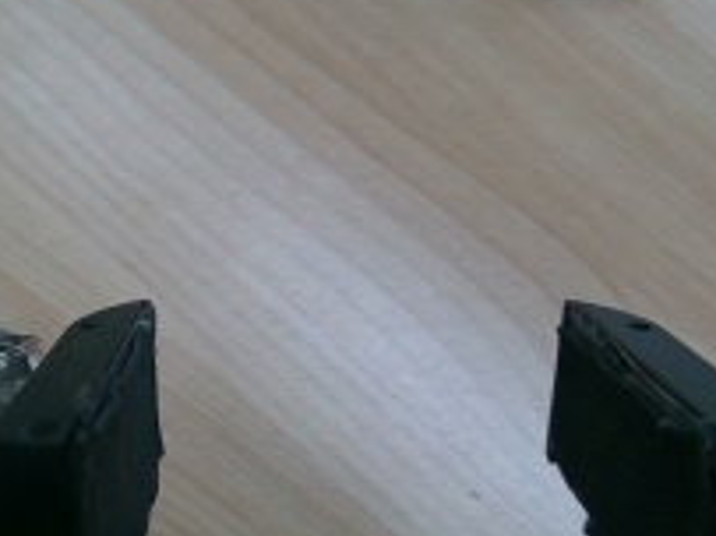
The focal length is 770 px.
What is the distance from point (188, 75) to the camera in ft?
0.68

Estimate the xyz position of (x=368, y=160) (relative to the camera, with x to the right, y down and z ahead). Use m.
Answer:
(0.002, -0.028, 0.206)

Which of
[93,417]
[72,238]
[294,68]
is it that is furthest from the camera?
[294,68]

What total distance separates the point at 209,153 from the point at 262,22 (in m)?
0.04

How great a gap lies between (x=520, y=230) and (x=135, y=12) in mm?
120

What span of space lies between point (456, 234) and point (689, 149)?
7.0 cm

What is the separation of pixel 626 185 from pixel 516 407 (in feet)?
0.23

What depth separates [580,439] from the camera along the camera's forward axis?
9.4 centimetres

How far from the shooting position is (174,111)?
8.01 inches

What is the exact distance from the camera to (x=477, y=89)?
8.51 inches

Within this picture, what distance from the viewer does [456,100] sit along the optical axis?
0.703ft

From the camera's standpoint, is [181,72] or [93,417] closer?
[93,417]

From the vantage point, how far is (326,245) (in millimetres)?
197

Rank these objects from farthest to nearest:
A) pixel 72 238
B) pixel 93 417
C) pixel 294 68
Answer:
1. pixel 294 68
2. pixel 72 238
3. pixel 93 417

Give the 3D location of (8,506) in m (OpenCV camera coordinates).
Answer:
(-0.031, 0.021, 0.065)

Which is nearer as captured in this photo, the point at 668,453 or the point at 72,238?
the point at 668,453

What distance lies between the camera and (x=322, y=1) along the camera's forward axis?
0.720 ft

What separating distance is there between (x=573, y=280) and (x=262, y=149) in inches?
3.43

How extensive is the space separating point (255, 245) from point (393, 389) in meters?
0.05

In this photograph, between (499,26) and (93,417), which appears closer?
(93,417)

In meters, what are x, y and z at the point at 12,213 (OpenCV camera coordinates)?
(-0.088, -0.014, 0.189)

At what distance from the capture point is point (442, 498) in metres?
0.18

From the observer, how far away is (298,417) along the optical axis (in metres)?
0.18
